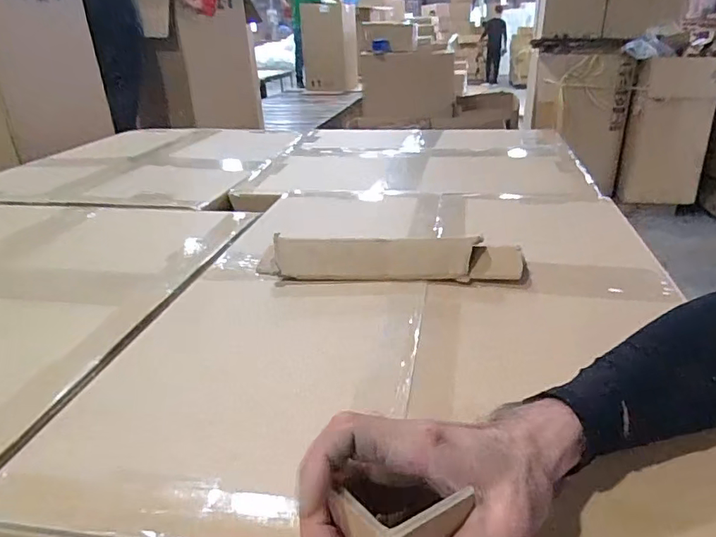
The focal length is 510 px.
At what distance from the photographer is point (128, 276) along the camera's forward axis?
1.989ft

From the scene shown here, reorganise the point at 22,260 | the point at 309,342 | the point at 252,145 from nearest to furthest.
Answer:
the point at 309,342, the point at 22,260, the point at 252,145

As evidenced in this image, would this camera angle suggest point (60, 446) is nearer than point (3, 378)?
Yes

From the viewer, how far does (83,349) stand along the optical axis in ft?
1.625

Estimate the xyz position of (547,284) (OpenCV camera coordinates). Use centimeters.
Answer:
(20.9, 1.6, 54.2)

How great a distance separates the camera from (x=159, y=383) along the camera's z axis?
41.7 centimetres

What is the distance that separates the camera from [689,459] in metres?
0.323

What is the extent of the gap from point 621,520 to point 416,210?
548 millimetres

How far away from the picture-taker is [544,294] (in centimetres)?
52.5

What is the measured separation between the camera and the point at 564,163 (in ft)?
3.176

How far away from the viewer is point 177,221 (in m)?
0.823

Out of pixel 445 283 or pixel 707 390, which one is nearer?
pixel 707 390

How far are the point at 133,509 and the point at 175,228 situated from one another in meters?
0.554

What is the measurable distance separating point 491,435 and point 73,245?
2.249ft

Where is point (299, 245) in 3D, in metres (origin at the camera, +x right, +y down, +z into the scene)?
(-0.065, -0.027, 0.581)

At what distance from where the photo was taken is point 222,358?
0.451m

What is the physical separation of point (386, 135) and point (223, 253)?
0.768 m

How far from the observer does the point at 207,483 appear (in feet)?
1.093

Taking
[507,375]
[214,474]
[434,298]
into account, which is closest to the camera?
[214,474]

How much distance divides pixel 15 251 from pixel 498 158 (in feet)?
2.740

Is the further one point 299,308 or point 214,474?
point 299,308

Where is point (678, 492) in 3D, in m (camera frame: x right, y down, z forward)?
(0.198, 0.138, 0.302)

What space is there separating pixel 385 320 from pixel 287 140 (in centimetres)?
106.3
